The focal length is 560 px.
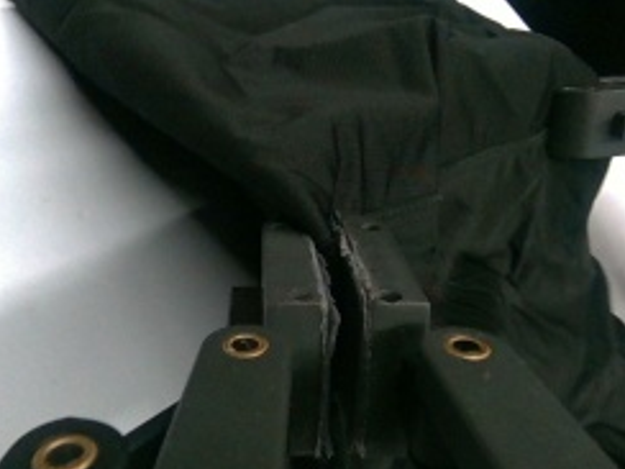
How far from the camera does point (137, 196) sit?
0.140 m

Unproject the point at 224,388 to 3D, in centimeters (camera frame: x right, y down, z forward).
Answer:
(-1.0, 1.8, 6.3)

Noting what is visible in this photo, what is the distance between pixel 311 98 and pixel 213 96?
0.038 meters

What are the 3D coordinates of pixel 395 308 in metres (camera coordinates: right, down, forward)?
(0.012, 0.010, 0.080)

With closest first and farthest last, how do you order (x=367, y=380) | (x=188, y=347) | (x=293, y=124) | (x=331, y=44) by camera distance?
(x=367, y=380) < (x=188, y=347) < (x=293, y=124) < (x=331, y=44)

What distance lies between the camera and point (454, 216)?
0.623 feet

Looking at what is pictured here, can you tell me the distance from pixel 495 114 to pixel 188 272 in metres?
0.124

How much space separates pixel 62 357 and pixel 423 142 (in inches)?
4.99

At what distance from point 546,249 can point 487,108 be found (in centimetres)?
5.8

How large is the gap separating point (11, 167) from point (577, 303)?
20.5cm

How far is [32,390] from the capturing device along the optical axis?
0.343 feet

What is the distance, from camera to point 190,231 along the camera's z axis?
0.139 metres

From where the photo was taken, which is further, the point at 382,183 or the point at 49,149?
the point at 382,183

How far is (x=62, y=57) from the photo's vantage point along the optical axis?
148mm

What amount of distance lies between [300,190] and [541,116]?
12.1cm

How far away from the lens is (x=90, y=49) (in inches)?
5.45

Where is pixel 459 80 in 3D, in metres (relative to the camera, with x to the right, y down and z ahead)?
(0.050, -0.053, 0.194)

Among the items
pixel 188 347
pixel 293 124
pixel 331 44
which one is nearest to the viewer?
pixel 188 347

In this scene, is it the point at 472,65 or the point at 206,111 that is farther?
the point at 472,65

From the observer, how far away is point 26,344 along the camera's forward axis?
0.354ft

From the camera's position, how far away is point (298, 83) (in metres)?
0.175

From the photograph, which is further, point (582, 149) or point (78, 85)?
point (582, 149)

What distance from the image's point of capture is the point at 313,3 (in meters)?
0.208
